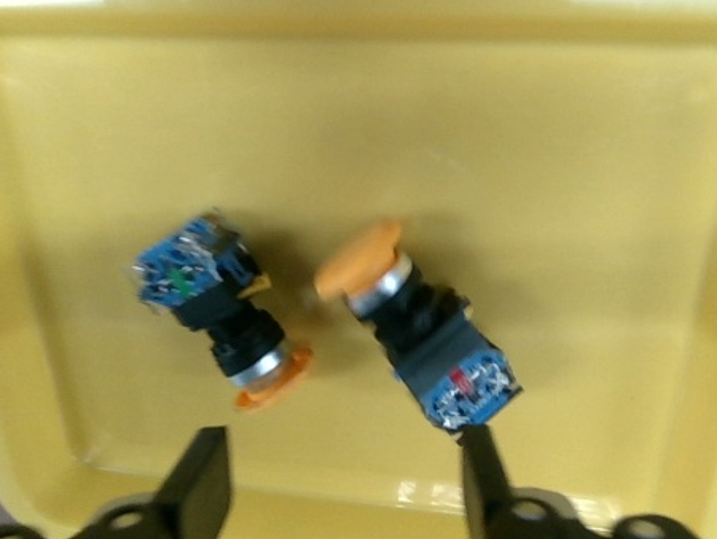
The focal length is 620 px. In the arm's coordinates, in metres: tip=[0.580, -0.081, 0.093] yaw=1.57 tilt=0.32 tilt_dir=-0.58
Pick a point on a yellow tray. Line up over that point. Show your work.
Yellow tray: pixel (612, 152)
Spot straight below the gripper: (384, 326)
Offset right in the image: about 0.077 m
Offset up in the image: about 0.059 m
Image right, in the arm's axes = (cos(yaw), sin(yaw)) = (cos(1.57), sin(1.57)) = (0.001, 1.000)
Image up, in the arm's axes = (-sin(yaw), cos(yaw)) = (-1.000, 0.001)
Move = offset right * image right + offset up * image up = 0.077 * (0.001, 1.000) + 0.059 * (-1.000, 0.001) = (-0.059, 0.077) m
New position = tip + move = (0.580, -0.081) + (-0.059, 0.077) = (0.521, -0.004) m
Distance to move = sqrt((-0.059)^2 + 0.077^2) = 0.097 m
Lined up already (within 0.02 m)? 0.097 >= 0.02, so no
